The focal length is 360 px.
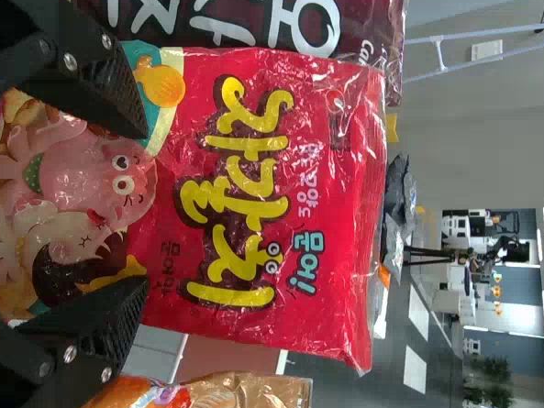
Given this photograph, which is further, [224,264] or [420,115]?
[420,115]

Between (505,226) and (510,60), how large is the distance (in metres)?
6.131

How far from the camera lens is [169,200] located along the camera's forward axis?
0.174 m

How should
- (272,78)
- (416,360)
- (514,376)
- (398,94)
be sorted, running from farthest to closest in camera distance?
(514,376), (416,360), (398,94), (272,78)

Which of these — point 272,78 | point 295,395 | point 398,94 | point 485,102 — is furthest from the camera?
point 485,102

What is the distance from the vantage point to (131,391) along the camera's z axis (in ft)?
0.462

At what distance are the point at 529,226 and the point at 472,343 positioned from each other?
241.0 cm

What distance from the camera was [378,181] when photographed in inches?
7.69

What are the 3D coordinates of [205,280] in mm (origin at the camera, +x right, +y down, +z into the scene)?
(-31, 36, 170)

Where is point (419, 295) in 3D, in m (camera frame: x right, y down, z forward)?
(2.310, 1.439, 5.563)

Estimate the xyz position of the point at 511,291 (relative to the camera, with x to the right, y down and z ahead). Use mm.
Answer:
(4369, 1596, 6404)

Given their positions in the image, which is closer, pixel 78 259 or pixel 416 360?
pixel 78 259

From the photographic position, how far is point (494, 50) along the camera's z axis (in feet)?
4.790

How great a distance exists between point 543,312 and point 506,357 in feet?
3.373

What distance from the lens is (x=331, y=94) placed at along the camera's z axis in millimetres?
191

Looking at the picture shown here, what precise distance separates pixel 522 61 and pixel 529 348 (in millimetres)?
6705

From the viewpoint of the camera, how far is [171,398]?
0.463ft

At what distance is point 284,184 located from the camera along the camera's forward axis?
6.90 inches

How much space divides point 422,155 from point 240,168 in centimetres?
172.1

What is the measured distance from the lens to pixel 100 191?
172 mm

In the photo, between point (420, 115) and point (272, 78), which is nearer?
point (272, 78)

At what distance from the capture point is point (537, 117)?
1.368 metres

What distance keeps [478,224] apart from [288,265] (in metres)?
7.385
